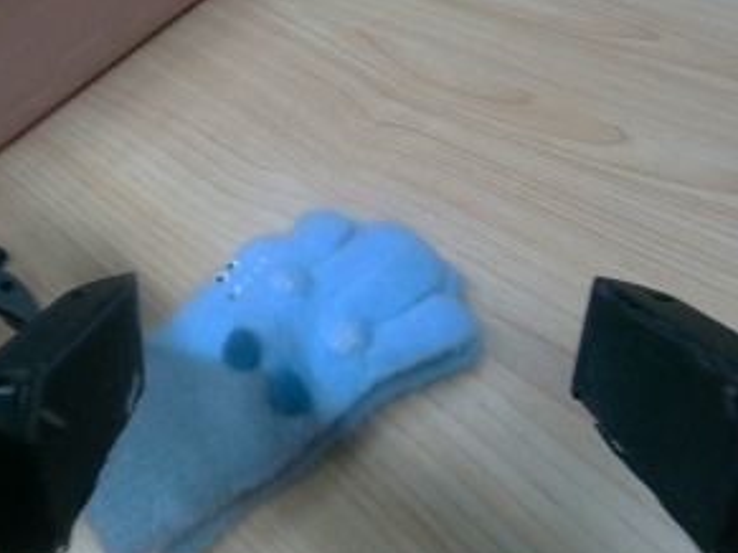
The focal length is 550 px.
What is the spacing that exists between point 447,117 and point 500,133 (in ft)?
0.08

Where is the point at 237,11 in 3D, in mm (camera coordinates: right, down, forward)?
(-75, -151, 308)

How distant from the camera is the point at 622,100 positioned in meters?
0.24

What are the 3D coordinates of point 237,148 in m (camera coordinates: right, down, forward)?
(-0.061, -0.059, 0.248)

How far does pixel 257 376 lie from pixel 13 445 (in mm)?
110

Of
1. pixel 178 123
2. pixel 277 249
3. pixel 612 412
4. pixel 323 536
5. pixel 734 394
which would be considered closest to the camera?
pixel 734 394

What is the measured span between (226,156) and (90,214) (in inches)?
2.64

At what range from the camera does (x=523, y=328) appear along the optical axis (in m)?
0.19

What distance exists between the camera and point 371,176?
0.761 feet

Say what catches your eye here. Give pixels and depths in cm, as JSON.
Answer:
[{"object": "glove", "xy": [325, 320], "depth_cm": 18.0}]

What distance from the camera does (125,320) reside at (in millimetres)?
85

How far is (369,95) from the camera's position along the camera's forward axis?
0.26 metres

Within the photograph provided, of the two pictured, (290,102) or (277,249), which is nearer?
(277,249)

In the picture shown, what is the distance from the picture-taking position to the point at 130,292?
0.288 feet

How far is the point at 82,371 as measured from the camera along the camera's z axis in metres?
0.07

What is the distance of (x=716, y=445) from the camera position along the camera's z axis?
0.238ft

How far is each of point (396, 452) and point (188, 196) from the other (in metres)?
0.14

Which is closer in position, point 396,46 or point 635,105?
point 635,105
